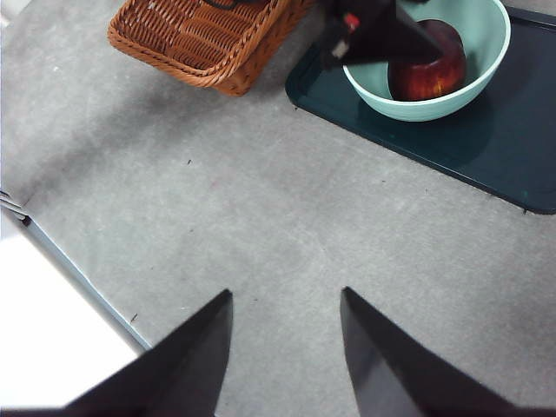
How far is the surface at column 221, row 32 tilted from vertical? ~89°.
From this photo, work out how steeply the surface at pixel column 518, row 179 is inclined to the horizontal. ~0°.
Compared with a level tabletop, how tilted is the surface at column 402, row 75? ~61°.
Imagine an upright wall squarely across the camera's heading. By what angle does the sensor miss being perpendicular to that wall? ~30°.
